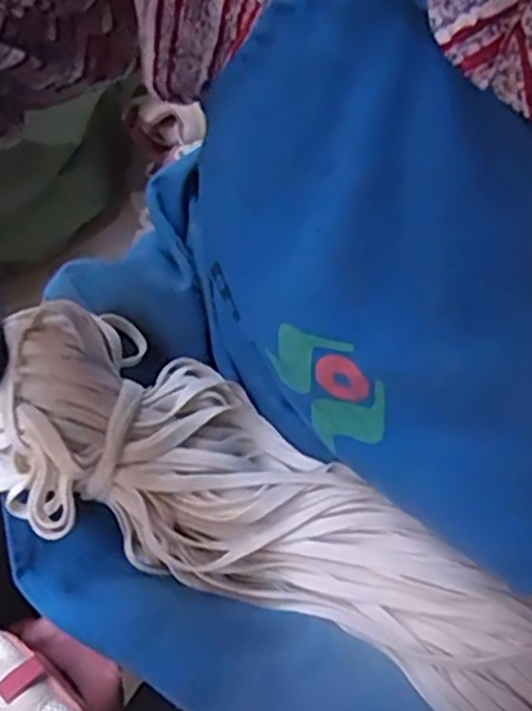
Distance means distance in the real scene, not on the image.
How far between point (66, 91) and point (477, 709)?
350 mm

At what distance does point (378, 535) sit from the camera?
0.375 meters

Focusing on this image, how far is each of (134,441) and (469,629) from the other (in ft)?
0.630

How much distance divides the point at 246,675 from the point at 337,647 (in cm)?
4.7

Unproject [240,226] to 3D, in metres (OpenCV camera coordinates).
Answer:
(-0.011, -0.054, 0.342)

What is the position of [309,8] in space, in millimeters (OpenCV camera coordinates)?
(14, -105, 252)

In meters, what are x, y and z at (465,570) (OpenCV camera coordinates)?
(0.099, 0.107, 0.367)

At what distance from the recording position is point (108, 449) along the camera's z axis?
37.4 cm

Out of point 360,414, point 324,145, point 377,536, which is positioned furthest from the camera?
point 377,536

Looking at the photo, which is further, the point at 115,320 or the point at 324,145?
the point at 115,320

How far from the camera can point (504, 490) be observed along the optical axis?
301mm

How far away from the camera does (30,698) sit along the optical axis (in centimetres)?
33.2

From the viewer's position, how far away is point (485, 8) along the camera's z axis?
0.655 feet

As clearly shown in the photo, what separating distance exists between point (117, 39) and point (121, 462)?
0.186m

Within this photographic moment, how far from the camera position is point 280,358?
1.163 feet

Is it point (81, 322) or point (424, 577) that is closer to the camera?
point (424, 577)

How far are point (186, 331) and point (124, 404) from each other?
0.235 ft

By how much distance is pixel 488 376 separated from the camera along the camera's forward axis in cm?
28.1

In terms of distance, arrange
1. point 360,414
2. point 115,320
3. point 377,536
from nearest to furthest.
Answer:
1. point 360,414
2. point 377,536
3. point 115,320

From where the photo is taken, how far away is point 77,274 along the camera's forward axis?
47.2 centimetres

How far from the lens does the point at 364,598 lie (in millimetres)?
370

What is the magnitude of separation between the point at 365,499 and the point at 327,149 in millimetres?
185

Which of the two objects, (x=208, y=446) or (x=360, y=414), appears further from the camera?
(x=208, y=446)
